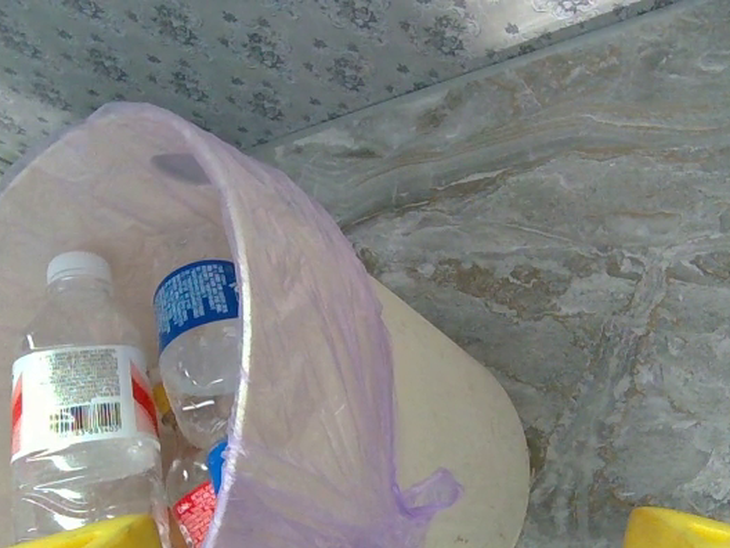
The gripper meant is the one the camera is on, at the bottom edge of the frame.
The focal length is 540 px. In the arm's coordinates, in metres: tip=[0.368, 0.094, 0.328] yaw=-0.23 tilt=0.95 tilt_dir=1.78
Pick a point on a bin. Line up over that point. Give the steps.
Bin: at (86, 193)
Where the gripper would land: (646, 544)
Error right in the image ≈ -0.193 m
Error up in the image ≈ 0.170 m
Image right, in the arm's axes = (cos(yaw), sin(yaw)) = (cos(-0.23), sin(-0.23)) = (0.974, -0.228)
Image up, in the arm's axes = (-sin(yaw), cos(yaw)) = (0.228, 0.974)
Move = error right × image right + error up × image up = -0.193 × (0.974, -0.228) + 0.170 × (0.228, 0.974) = (-0.149, 0.210) m
Goal = tip + move = (0.368, 0.094) + (-0.149, 0.210) = (0.219, 0.304) m
Distance to move = √((-0.149)² + 0.210²) = 0.257 m
Lined up before the move (within 0.02 m)? 0.257 ≥ 0.02, so no
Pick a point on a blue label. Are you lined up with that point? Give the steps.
Blue label: at (197, 296)
Where the gripper would land: (646, 544)
Error right in the image ≈ -0.141 m
Error up in the image ≈ 0.111 m
Image right, in the arm's axes = (cos(yaw), sin(yaw)) = (cos(-0.23), sin(-0.23)) = (0.974, -0.228)
Image up, in the arm's axes = (-sin(yaw), cos(yaw)) = (0.228, 0.974)
Move = error right × image right + error up × image up = -0.141 × (0.974, -0.228) + 0.111 × (0.228, 0.974) = (-0.112, 0.140) m
Goal = tip + move = (0.368, 0.094) + (-0.112, 0.140) = (0.256, 0.234) m
Distance to move = √((-0.112)² + 0.140²) = 0.179 m
Lined up (within 0.02 m)? 0.179 ≥ 0.02, so no
